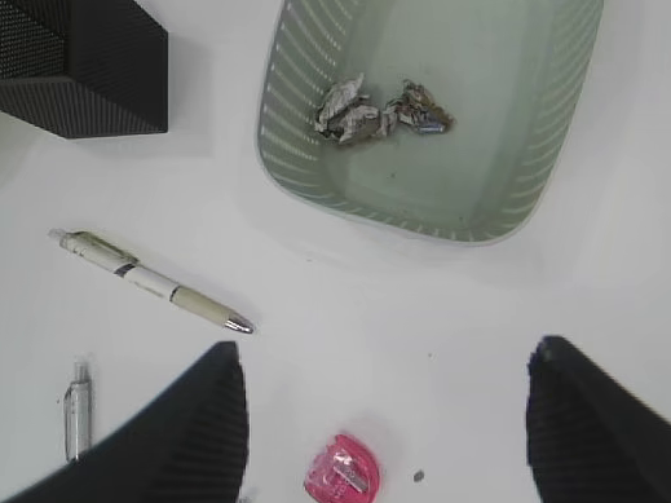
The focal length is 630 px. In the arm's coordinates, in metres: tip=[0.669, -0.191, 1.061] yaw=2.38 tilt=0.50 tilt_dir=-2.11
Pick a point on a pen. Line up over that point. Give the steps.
Pen: pixel (80, 242)
Going straight down, the gripper lands at: (427, 290)
Error right in the picture ≈ -0.222 m
Error up in the picture ≈ 0.030 m
Picture right, in the arm's axes = (cos(yaw), sin(yaw)) = (cos(2.38), sin(2.38)) = (-0.724, 0.690)
Picture up, in the arm's axes = (-sin(yaw), cos(yaw)) = (-0.690, -0.724)
Move = error right · picture right + error up · picture up = -0.222 · (-0.724, 0.690) + 0.030 · (-0.690, -0.724) = (0.140, -0.175) m
New position = tip + move = (0.669, -0.191) + (0.140, -0.175) = (0.809, -0.366) m
Length of the move = √(0.140² + (-0.175)²) = 0.224 m
Lined up already (within 0.02 m)? 0.224 ≥ 0.02, so no
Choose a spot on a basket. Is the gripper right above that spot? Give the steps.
Basket: pixel (488, 21)
Going straight down, the gripper lands at: (427, 290)
Error right in the picture ≈ 0.039 m
Error up in the picture ≈ 0.172 m
Picture right, in the arm's axes = (cos(yaw), sin(yaw)) = (cos(2.38), sin(2.38)) = (-0.724, 0.690)
Picture up, in the arm's axes = (-sin(yaw), cos(yaw)) = (-0.690, -0.724)
Move = error right · picture right + error up · picture up = 0.039 · (-0.724, 0.690) + 0.172 · (-0.690, -0.724) = (-0.147, -0.098) m
New position = tip + move = (0.669, -0.191) + (-0.147, -0.098) = (0.522, -0.289) m
Length of the move = √((-0.147)² + (-0.098)²) = 0.177 m
Lined up (within 0.02 m)? 0.177 ≥ 0.02, so no
